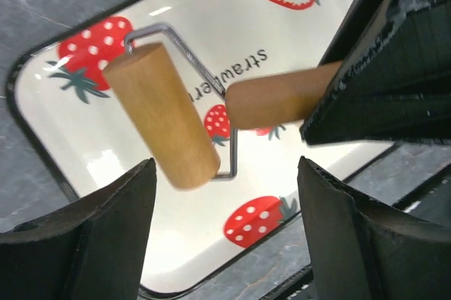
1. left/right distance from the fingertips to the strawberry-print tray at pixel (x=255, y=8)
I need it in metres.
0.027 metres to the right
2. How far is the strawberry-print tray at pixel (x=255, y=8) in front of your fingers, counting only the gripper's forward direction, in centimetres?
21.8 centimetres
